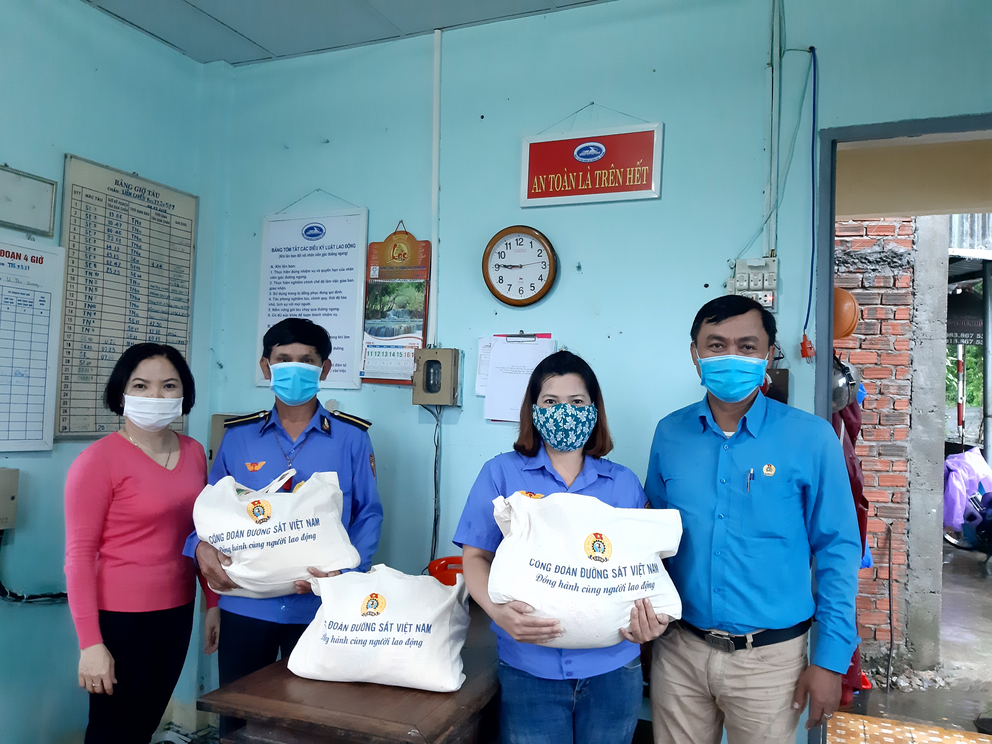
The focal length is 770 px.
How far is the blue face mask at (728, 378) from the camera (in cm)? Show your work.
Endpoints: (697, 362), (767, 362)
Real size: about 14.6 cm
Size in the image = 767 - 697 = 70 px
Distance = focal length * real size / size in the image = 770 * 14.6 / 70 = 160.6 cm
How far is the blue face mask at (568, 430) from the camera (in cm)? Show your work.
Endpoints: (532, 419), (596, 419)
Real size: about 15.0 cm
Size in the image = 596 - 532 = 64 px
Distance = focal length * real size / size in the image = 770 * 15.0 / 64 = 180.5 cm
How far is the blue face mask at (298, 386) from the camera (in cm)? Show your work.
Endpoints: (270, 383), (319, 383)
Real size: about 12.8 cm
Size in the image = 319 - 270 = 49 px
Distance = focal length * real size / size in the image = 770 * 12.8 / 49 = 201.1 cm
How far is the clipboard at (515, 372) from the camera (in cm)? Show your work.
Endpoints: (517, 334), (517, 421)
Real size: about 30.6 cm
Size in the image = 421 - 334 = 87 px
Distance = focal length * real size / size in the image = 770 * 30.6 / 87 = 270.8 cm
